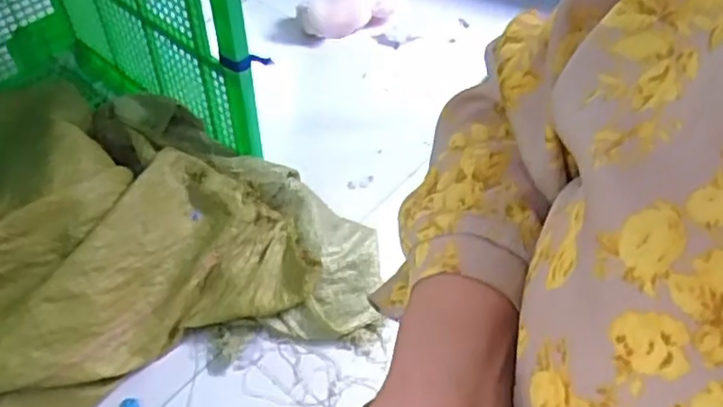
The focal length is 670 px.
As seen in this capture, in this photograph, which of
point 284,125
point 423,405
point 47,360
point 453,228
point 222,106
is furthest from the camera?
point 284,125

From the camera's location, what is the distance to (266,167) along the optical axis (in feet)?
3.512

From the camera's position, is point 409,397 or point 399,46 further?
point 399,46

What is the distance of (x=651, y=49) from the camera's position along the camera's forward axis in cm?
23.7

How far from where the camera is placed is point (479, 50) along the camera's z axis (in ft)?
4.871

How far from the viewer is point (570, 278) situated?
0.236m

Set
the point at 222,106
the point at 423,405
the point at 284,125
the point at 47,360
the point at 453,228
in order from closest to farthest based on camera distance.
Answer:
the point at 423,405, the point at 453,228, the point at 47,360, the point at 222,106, the point at 284,125

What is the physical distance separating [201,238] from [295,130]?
0.421m

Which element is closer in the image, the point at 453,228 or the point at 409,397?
the point at 409,397

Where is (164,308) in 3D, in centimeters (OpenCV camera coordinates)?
(-27.8, 14.7, 97.5)

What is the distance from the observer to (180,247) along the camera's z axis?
3.287 ft

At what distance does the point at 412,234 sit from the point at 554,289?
0.328 feet

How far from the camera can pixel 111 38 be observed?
1.203 meters

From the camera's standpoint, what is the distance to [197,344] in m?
0.980

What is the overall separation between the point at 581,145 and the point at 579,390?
0.083m

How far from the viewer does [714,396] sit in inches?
7.54

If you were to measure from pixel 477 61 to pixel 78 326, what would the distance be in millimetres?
968

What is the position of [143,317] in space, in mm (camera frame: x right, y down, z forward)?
(-301, 156, 958)

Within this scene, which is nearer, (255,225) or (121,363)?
(121,363)

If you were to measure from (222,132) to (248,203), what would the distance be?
0.160 metres

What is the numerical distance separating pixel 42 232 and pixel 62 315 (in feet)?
0.383

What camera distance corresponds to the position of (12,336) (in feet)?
2.857

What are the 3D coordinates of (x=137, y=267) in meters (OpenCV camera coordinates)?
(-0.309, 0.086, 0.954)
